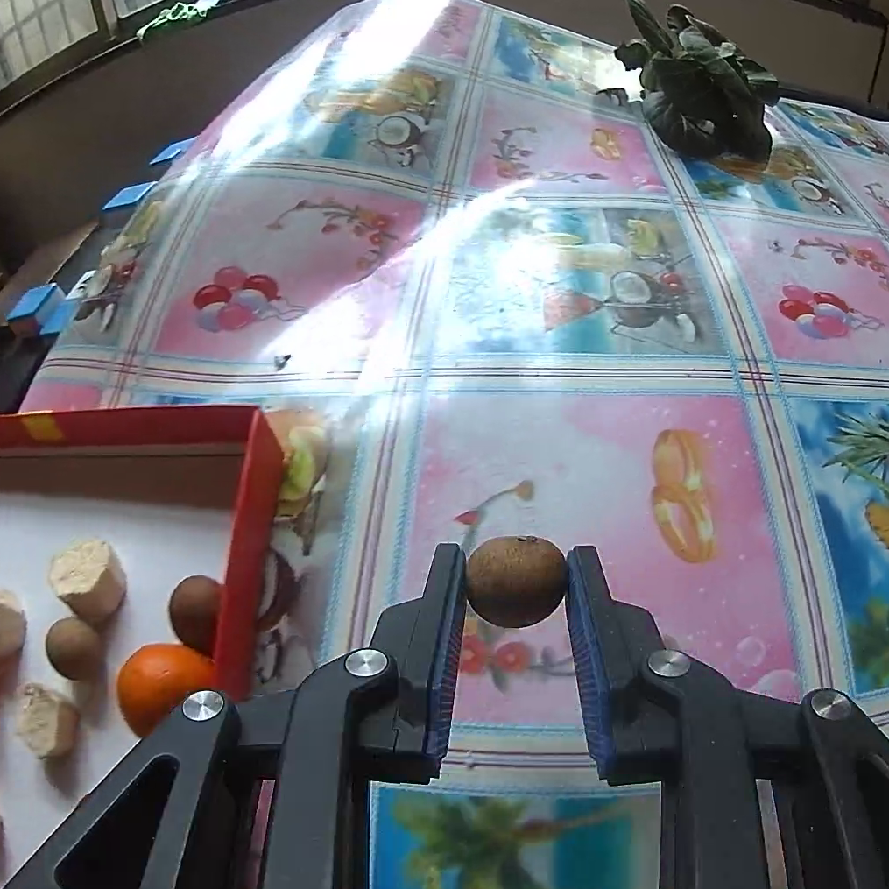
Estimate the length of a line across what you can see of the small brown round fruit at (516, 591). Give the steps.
True size: about 2.0 cm
Edge pixels: (516, 537), (516, 627)
Size in the image = 627 - 537 = 90 px
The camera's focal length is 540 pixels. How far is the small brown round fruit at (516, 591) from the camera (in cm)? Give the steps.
Distance = focal length * true size / size in the image = 540 * 2.0 / 90 = 12.0 cm
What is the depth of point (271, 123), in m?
0.293
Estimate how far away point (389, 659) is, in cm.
7.9
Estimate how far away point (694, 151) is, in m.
0.347
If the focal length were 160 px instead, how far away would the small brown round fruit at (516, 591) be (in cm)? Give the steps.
Distance = focal length * true size / size in the image = 160 * 2.0 / 90 = 3.6 cm
